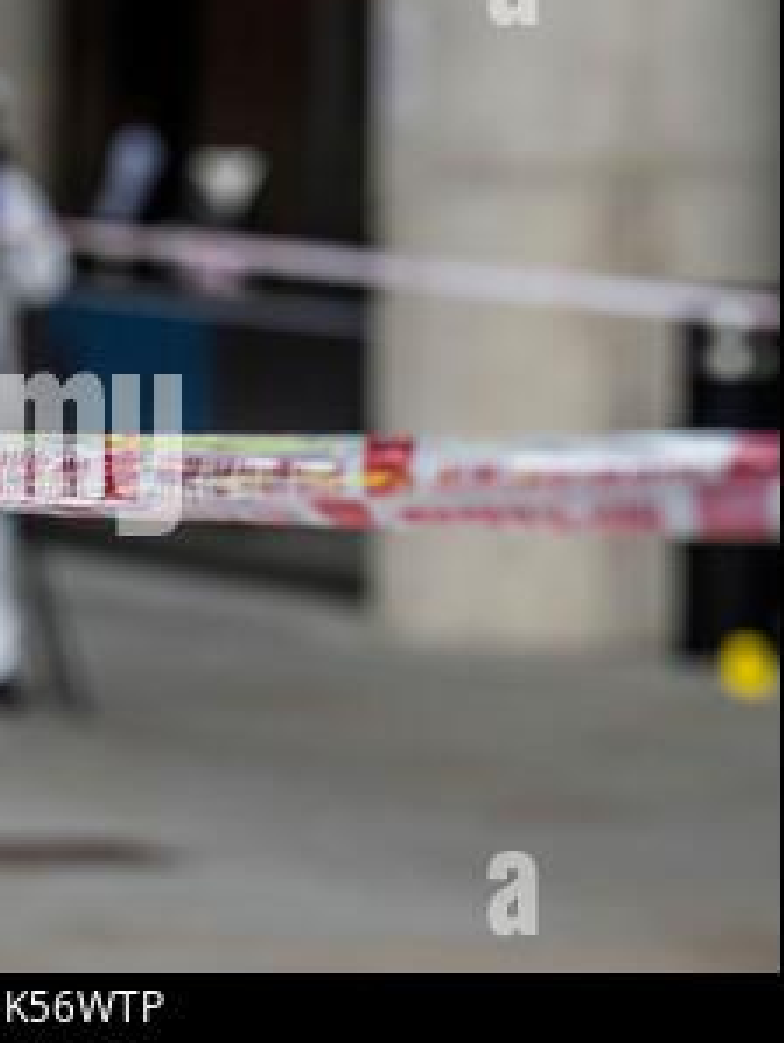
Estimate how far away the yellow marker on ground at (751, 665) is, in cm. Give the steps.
Edge pixels: (747, 629), (747, 702)
Real size ≈ 22.1 cm
Apparent size = 702 − 629 = 73 px
Focal length ≈ 4530 px
Distance from the camera = focal length × real size ÷ apparent size = 4530 × 22.1 ÷ 73 = 1371.4 cm
